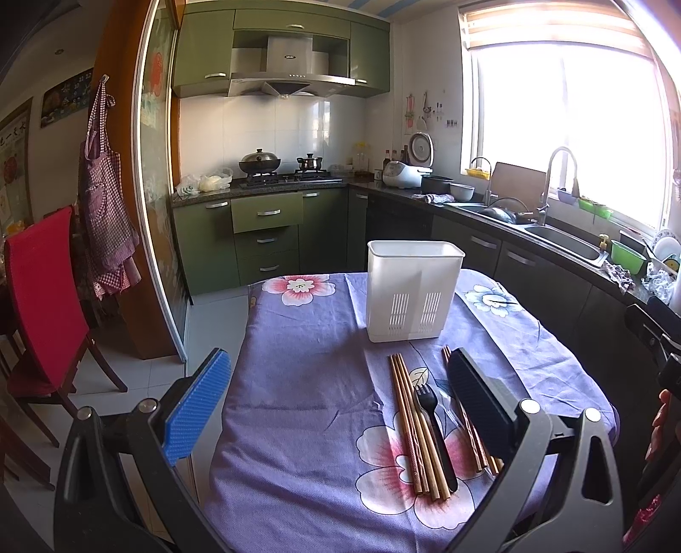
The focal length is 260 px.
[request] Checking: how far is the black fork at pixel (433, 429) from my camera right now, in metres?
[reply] ~0.270 metres
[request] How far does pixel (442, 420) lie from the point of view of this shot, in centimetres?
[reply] ~28.4 centimetres
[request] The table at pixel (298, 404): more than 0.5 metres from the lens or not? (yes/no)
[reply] No
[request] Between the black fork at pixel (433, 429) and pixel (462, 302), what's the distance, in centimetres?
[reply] ~33.7 centimetres
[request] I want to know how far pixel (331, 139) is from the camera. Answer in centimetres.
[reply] ~222.9 centimetres
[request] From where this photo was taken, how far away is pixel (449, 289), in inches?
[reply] ~15.2 inches
